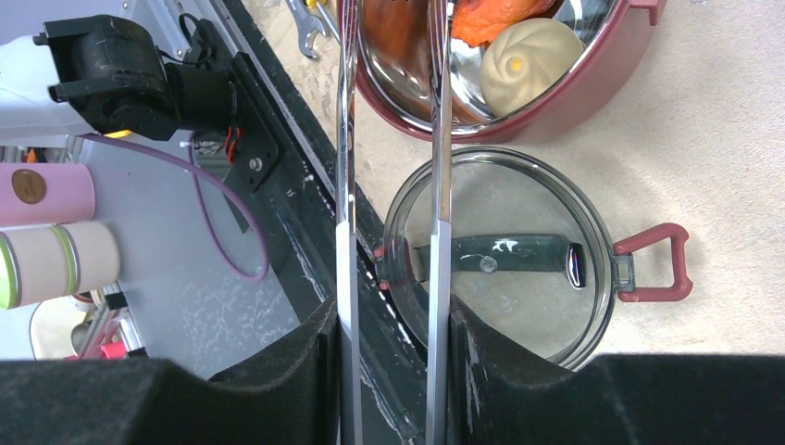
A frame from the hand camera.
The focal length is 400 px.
**Teleop check — nudging the hand 31 centimetres forward, would it still be short of the food located at [532, 53]?**
No.

**What lateral offset separates the food located at [532, 53] from the gripper's fingertips? Don't use digits.**
Seven centimetres right.

